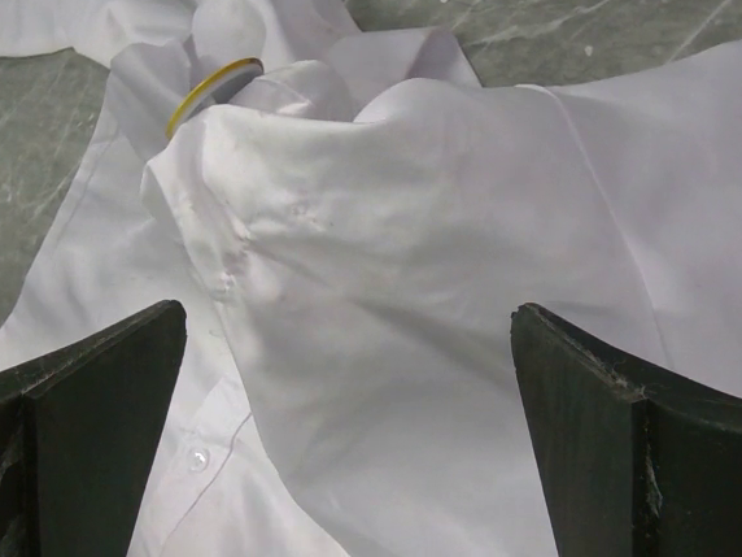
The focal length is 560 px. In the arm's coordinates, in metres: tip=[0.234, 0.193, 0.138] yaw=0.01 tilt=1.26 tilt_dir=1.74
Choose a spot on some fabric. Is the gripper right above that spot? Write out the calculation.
Fabric: pixel (388, 200)
Going straight down, the gripper lands at: (370, 322)
Gap right in the picture ~ 0.017 m
Gap up in the picture ~ 0.025 m
Picture right, in the arm's axes = (cos(yaw), sin(yaw)) = (cos(0.01), sin(0.01)) = (1.000, 0.010)
Picture up, in the arm's axes = (-sin(yaw), cos(yaw)) = (-0.010, 1.000)
Move = gap right * picture right + gap up * picture up = 0.017 * (1.000, 0.010) + 0.025 * (-0.010, 1.000) = (0.017, 0.025) m
Target = tip + move = (0.234, 0.193) + (0.017, 0.025) = (0.251, 0.218) m
Distance to move = sqrt(0.017**2 + 0.025**2) = 0.030 m
Lined up (within 0.02 m)? 0.030 >= 0.02, so no
